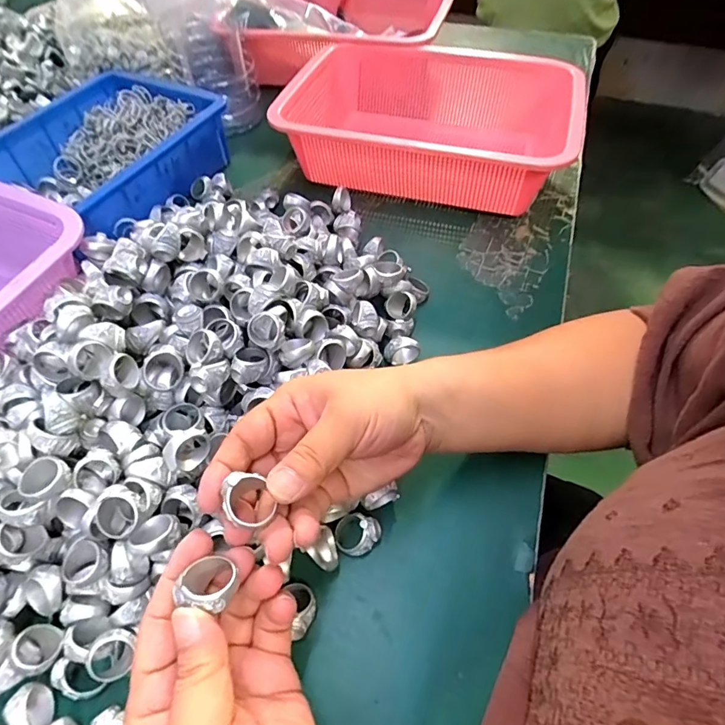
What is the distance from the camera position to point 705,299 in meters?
0.28

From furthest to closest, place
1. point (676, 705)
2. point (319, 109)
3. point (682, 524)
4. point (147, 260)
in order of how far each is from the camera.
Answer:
point (319, 109) → point (147, 260) → point (682, 524) → point (676, 705)

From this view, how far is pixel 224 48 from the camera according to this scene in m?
0.58

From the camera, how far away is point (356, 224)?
457mm

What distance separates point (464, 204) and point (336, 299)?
0.671ft

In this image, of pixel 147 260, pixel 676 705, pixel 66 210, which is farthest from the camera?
pixel 66 210

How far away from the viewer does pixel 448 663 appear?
265 millimetres

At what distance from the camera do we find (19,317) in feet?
1.21

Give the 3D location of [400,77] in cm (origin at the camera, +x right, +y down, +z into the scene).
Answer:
(4.6, -35.1, 57.6)

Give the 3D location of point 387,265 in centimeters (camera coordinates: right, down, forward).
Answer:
(2.1, -8.3, 39.9)

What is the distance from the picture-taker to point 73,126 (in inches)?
20.72

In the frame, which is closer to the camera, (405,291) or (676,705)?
(676,705)

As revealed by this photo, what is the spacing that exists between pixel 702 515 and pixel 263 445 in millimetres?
200

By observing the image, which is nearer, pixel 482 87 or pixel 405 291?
pixel 405 291

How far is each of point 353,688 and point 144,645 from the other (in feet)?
0.40

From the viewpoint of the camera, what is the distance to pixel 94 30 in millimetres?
572

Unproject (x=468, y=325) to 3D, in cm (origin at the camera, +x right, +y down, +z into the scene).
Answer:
(9.3, -3.2, 41.4)

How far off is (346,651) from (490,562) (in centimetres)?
10.1

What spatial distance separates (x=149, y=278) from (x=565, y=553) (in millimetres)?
312

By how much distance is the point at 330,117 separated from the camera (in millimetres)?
568

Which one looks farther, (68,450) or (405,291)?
(405,291)

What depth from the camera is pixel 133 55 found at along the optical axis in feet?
1.80

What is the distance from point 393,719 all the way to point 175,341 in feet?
0.86
